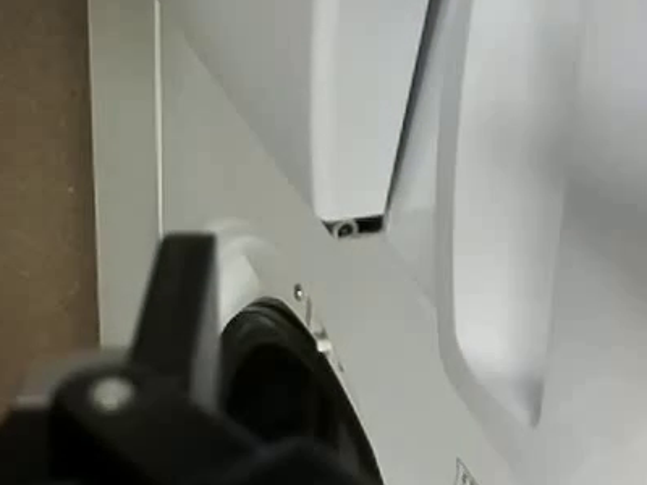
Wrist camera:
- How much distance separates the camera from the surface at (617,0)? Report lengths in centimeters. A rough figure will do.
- Somewhere near 23 cm.
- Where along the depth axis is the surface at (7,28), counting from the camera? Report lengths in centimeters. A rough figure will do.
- Roughly 96 cm from the viewpoint.
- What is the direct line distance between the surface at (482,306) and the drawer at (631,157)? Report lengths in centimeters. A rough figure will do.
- About 9 cm, straight-line.
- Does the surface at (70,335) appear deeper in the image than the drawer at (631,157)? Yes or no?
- yes
